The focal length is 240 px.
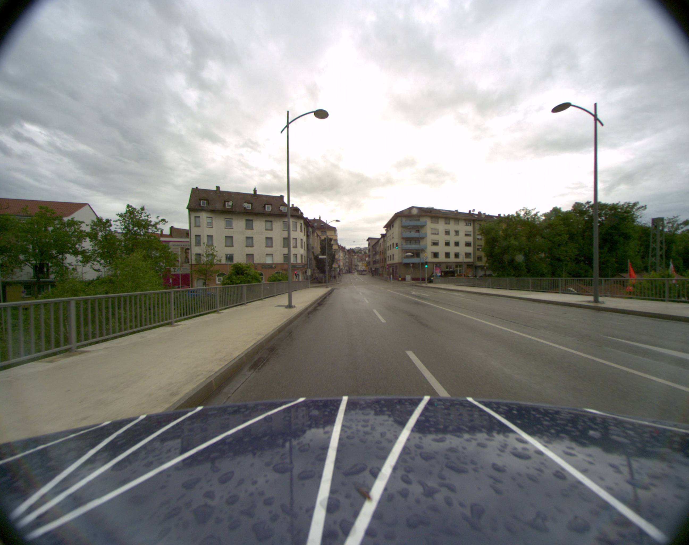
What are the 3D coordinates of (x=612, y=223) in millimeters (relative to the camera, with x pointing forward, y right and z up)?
(51969, 57185, 11157)

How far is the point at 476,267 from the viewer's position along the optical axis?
65423 millimetres

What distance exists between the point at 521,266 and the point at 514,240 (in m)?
4.88

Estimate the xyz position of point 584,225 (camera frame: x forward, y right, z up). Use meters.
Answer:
(51.83, 51.18, 10.66)

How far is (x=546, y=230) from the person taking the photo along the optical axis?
44.3 m

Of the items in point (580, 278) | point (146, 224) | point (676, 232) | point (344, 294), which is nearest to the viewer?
point (344, 294)

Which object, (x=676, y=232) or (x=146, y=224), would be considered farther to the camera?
(x=676, y=232)

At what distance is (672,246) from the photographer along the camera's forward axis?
65.7m

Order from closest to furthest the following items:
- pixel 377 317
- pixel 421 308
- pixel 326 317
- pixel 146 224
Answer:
pixel 326 317 → pixel 377 317 → pixel 421 308 → pixel 146 224

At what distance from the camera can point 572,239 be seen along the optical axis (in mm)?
54915

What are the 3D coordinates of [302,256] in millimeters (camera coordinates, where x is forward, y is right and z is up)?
(48801, -8692, 3668)

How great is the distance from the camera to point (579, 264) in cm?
5271

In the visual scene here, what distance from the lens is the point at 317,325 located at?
8.22 metres

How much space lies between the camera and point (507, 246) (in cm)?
4192

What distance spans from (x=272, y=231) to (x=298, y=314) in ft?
128

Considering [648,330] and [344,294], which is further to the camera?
[344,294]

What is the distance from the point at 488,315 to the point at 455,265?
56164mm

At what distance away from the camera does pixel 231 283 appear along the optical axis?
94.4 ft

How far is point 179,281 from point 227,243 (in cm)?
1431

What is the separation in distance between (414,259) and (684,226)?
236 feet

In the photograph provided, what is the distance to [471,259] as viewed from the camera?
2583 inches

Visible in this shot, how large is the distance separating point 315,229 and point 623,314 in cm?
6913

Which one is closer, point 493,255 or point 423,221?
point 493,255
